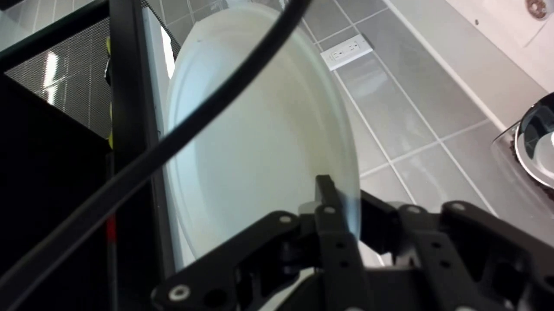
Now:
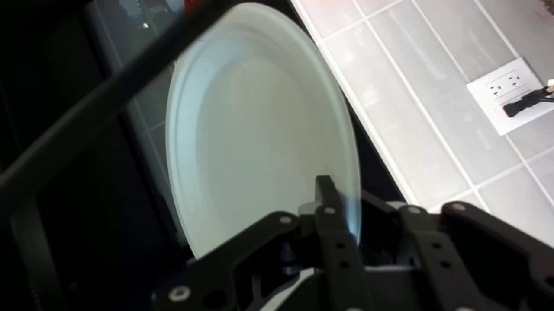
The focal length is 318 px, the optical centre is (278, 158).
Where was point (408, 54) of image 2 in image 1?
hidden
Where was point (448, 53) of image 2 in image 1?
hidden
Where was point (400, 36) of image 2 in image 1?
hidden
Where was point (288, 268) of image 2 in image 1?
on the gripper
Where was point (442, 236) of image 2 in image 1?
on the gripper
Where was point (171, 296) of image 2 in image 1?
on the gripper
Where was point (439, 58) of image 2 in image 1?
hidden
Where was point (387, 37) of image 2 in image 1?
hidden
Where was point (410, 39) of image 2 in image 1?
hidden
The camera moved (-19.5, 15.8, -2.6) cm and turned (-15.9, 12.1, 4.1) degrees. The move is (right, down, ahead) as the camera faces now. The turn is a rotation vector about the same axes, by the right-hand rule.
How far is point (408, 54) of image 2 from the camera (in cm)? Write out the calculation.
In image 1: hidden, so can't triangulate
Estimated depth ≈ 65.1 cm
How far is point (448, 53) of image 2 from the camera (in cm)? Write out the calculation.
In image 1: hidden, so can't triangulate
Estimated depth ≈ 63.8 cm
